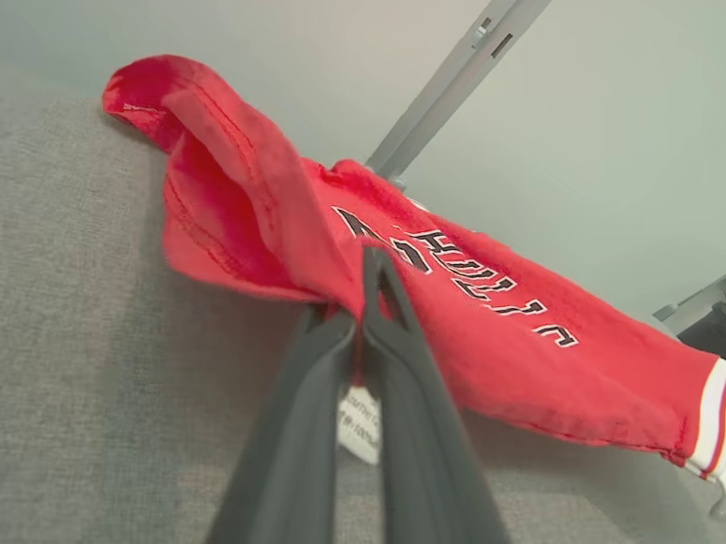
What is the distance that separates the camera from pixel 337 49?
0.542m

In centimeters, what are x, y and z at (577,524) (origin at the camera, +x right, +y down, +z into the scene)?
(11.9, 14.0, 26.2)

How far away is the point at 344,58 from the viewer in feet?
1.815

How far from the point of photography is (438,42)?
0.565 meters

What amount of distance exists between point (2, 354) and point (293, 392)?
0.138 m

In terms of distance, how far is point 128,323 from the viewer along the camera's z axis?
0.183m

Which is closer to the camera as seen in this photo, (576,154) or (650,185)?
(576,154)

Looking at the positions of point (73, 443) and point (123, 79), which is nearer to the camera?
point (73, 443)

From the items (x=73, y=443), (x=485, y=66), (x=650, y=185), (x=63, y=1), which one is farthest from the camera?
(x=650, y=185)

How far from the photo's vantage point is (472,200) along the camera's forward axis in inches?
31.45

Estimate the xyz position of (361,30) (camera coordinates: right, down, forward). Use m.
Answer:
(-0.001, -0.291, 0.530)

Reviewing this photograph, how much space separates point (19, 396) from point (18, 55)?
503 millimetres

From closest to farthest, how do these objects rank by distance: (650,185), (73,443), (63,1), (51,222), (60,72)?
(73,443) → (51,222) → (63,1) → (60,72) → (650,185)

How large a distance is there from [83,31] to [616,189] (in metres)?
0.867

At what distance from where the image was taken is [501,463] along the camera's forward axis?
0.255m

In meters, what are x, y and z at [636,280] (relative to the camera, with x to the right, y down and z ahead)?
(0.644, 0.019, 1.095)

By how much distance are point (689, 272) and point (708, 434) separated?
3.432 ft

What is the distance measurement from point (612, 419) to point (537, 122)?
1.901 feet

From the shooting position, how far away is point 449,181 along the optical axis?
75.5 centimetres

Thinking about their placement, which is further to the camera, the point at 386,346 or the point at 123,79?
the point at 123,79

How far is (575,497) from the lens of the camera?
27.6 centimetres

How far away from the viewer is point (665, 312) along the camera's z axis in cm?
121.9

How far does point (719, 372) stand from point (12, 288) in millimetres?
391
